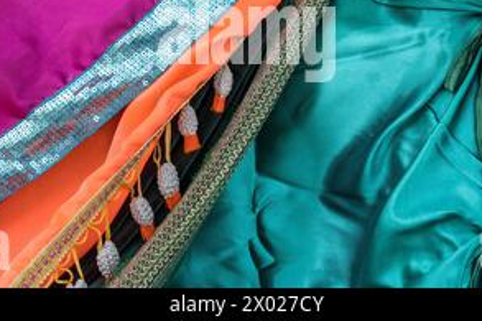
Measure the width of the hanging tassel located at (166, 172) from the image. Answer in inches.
Roughly 0.8 inches.

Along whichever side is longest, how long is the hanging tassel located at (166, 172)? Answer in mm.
It comes to about 85 millimetres.

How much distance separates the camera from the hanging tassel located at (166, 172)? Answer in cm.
133.3 centimetres or so.

